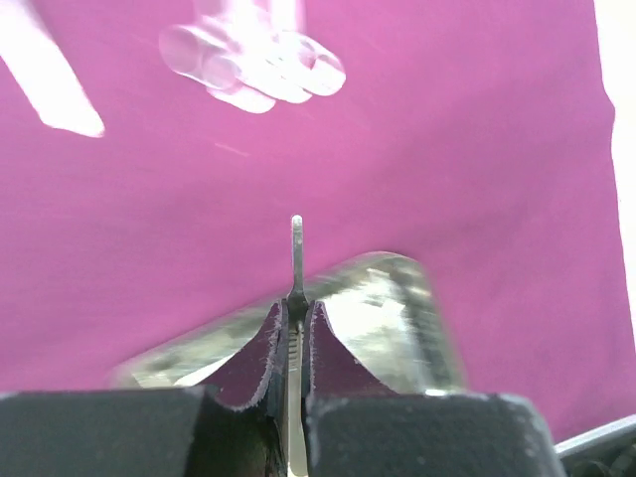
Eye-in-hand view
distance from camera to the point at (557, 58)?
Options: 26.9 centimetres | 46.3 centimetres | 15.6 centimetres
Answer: 26.9 centimetres
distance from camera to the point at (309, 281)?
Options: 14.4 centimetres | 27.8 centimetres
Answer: 27.8 centimetres
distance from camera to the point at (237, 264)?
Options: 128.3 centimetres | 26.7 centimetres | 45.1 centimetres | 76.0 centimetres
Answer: 26.7 centimetres
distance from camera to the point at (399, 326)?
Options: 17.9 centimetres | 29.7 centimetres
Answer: 29.7 centimetres
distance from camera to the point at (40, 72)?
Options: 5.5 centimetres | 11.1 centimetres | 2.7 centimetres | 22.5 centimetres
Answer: 22.5 centimetres
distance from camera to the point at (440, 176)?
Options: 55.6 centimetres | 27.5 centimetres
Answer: 27.5 centimetres
